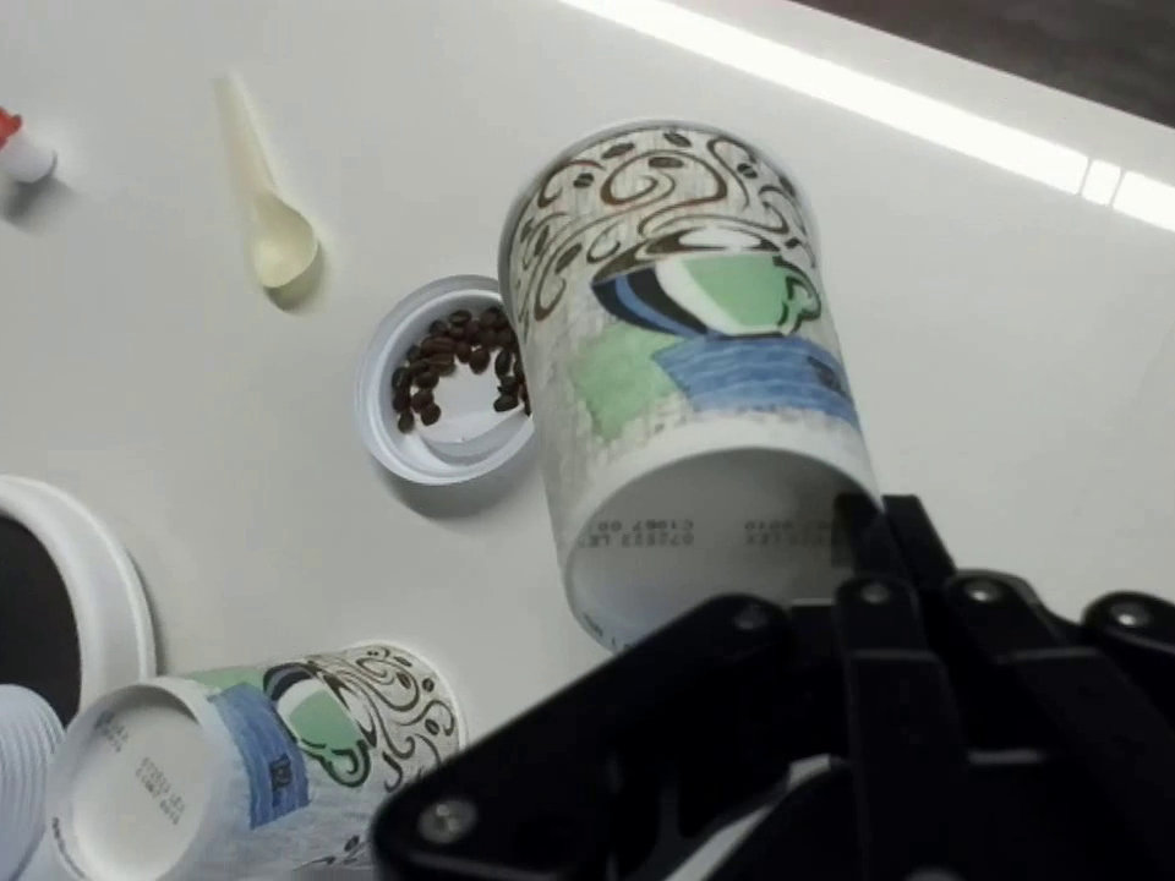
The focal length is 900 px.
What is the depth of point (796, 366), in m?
0.169
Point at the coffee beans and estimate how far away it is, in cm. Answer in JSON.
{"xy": [438, 349], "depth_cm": 40.0}
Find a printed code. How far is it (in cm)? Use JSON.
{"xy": [640, 531], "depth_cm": 16.4}
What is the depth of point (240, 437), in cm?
42.5
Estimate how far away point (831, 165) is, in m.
0.379
